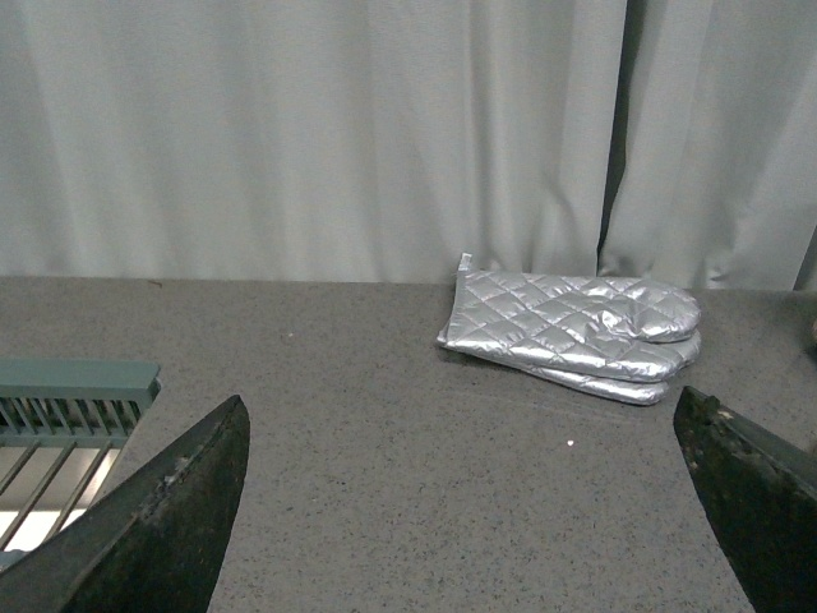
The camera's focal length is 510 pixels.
What's the end-to-end length of the silver oven mitts located at (575,327), in cm? Round it. Answer in a sentence.
Taking its longest dimension, the silver oven mitts located at (575,327) measures about 25 centimeters.
how far is the grey countertop located at (358,422) from the green slatted rack located at (64,409) in real life
[cm] Round it. Answer in a sentence.
The straight-line distance between the green slatted rack located at (64,409) and the grey countertop located at (358,422) is 28 centimeters.
